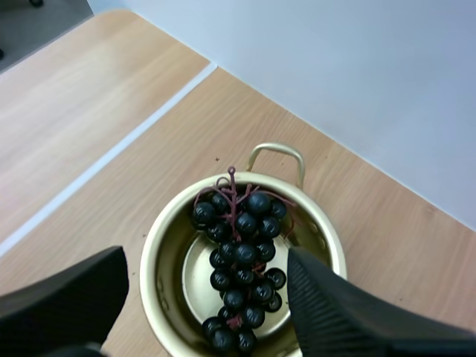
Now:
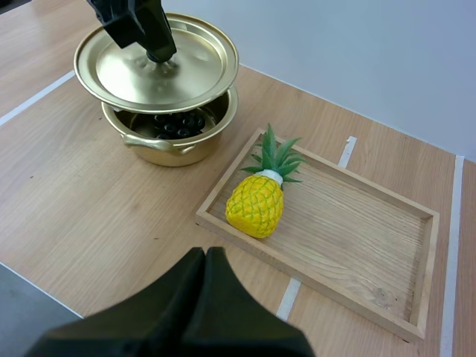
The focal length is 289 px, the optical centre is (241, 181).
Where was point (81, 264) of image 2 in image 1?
out of view
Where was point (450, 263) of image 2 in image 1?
out of view
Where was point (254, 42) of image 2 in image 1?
[376, 132]
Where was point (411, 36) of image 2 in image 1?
out of view
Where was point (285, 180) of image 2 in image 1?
out of view
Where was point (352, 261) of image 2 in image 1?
out of view
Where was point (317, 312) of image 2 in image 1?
out of view
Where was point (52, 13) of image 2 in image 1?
[106, 44]
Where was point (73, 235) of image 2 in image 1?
out of view
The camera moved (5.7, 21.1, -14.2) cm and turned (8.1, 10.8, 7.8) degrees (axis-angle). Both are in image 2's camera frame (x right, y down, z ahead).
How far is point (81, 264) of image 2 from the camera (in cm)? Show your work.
Match in image 1: out of view, so can't triangulate
Depth ~ 30.4 cm
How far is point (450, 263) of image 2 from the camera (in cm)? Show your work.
Match in image 1: out of view, so can't triangulate
Depth ~ 34.9 cm
